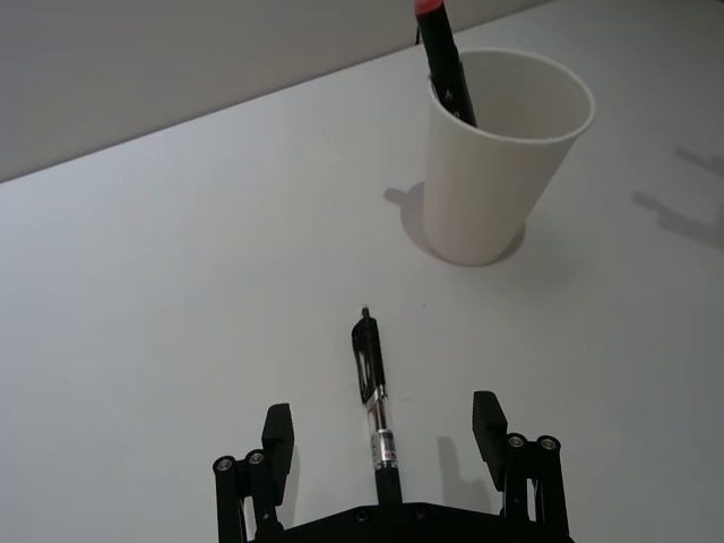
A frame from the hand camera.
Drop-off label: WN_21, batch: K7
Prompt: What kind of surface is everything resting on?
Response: A plain white tabletop.

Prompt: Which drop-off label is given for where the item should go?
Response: The drop-off label is WN_21.

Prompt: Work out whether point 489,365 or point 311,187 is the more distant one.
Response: point 311,187

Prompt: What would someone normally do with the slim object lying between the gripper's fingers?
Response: It is normally used for writing on paper.

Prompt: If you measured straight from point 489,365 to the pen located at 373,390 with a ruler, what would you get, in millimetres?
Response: 73 mm

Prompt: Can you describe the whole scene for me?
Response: A black gripper reaches in from the bottom of the view, with a black and clear pen lying between its two open fingers. Behind it stands a white cup holding a dark object with a red end. Everything is on a plain white surface, with soft shadows and a greyish wall behind.

